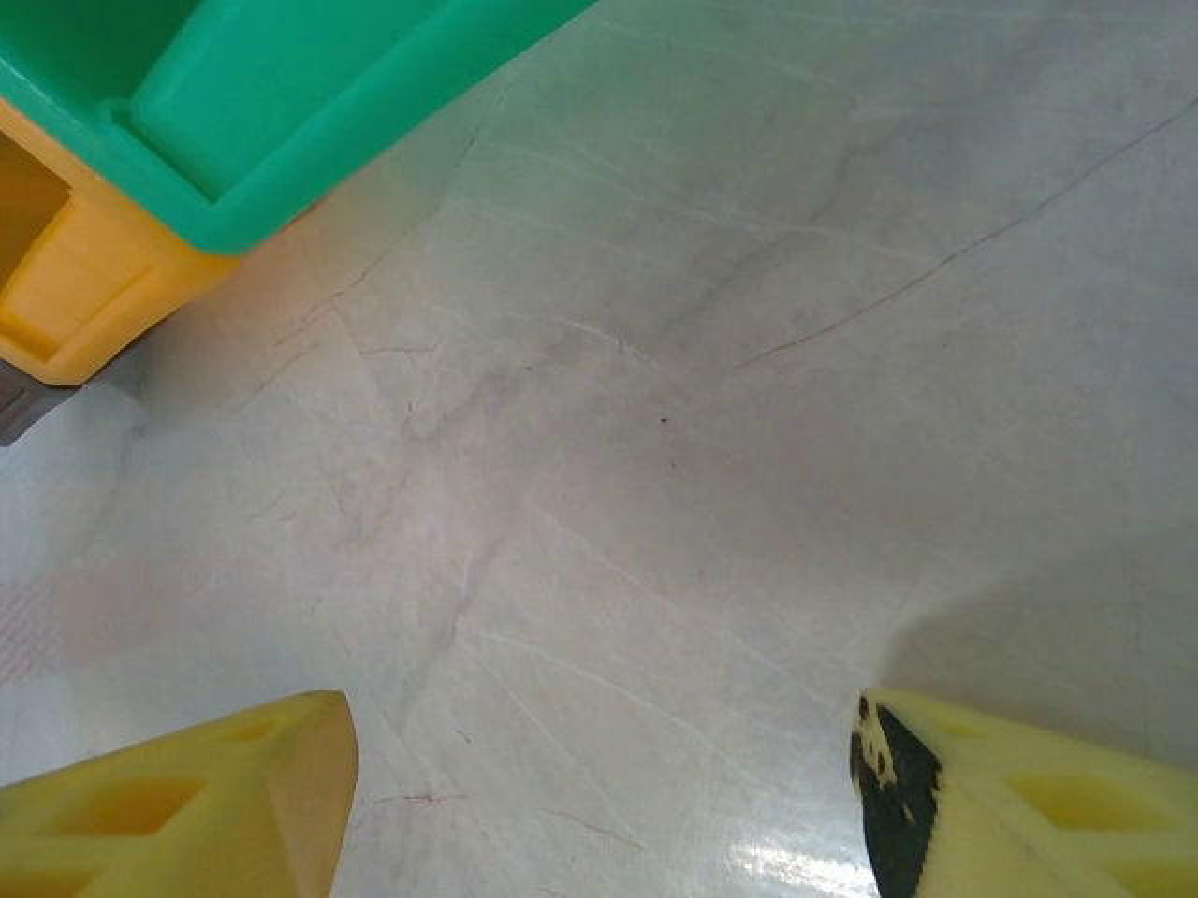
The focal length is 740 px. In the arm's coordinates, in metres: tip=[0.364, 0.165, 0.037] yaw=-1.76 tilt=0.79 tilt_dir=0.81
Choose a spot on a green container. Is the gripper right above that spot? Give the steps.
Green container: pixel (221, 111)
Spot straight below the gripper: (710, 671)
Offset right in the picture: about -0.059 m
Offset up in the picture: about 0.086 m
Picture right, in the arm's axes = (cos(yaw), sin(yaw)) = (cos(-1.76), sin(-1.76)) = (-0.188, -0.982)
Picture up, in the arm's axes = (-sin(yaw), cos(yaw)) = (0.982, -0.188)
Move = offset right * picture right + offset up * picture up = -0.059 * (-0.188, -0.982) + 0.086 * (0.982, -0.188) = (0.096, 0.042) m
Goal = tip + move = (0.364, 0.165) + (0.096, 0.042) = (0.460, 0.207) m
Length of the move = sqrt(0.096^2 + 0.042^2) = 0.105 m
Lined up (within 0.02 m)? 0.105 >= 0.02, so no
